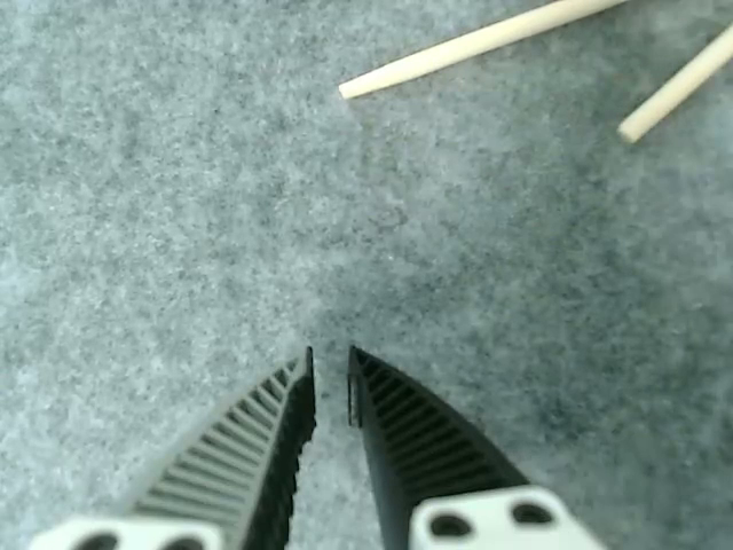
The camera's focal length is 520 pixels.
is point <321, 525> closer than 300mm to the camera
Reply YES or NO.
YES.
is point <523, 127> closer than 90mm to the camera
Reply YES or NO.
NO.
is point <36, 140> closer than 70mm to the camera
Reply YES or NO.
NO.
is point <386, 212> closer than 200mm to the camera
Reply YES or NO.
YES.
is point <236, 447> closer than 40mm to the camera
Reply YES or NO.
NO.
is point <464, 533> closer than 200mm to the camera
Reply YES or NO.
YES.
